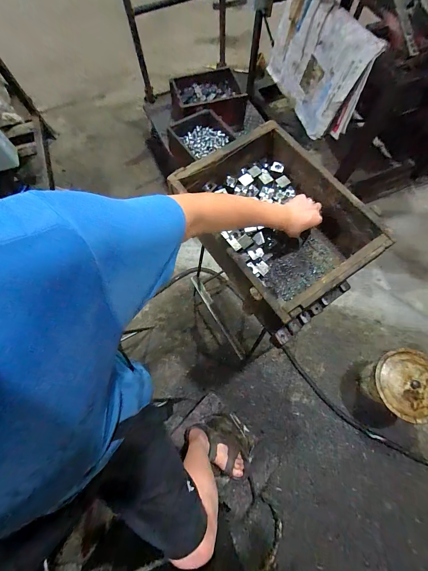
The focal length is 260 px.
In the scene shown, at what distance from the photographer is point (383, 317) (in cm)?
131.2

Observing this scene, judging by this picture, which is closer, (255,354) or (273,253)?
(273,253)

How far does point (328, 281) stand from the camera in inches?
18.83

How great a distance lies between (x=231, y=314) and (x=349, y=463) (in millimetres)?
812

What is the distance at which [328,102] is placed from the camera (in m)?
1.161

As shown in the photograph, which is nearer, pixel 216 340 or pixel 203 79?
pixel 216 340

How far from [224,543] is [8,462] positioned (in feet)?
3.834

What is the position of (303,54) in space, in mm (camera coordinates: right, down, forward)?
(414, -1073, 1188)

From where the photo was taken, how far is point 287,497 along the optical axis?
3.458ft

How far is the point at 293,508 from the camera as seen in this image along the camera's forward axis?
3.413 feet

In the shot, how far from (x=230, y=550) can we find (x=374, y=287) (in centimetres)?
134.1

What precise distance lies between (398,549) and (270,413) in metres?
0.653

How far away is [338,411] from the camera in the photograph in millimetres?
1166

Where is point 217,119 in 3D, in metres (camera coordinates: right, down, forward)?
(0.017, -0.814, 1.254)

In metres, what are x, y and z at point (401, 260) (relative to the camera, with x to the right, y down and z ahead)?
(1.029, -0.136, 1.410)

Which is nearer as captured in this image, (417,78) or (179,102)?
(417,78)

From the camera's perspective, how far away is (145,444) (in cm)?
51.9

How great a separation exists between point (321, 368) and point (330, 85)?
1.272 meters

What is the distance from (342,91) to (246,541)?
6.066 ft

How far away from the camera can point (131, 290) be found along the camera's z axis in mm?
302

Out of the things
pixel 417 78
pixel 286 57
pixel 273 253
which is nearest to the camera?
pixel 273 253

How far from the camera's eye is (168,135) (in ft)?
4.220

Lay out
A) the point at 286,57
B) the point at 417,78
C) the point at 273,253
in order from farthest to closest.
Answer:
the point at 286,57, the point at 417,78, the point at 273,253
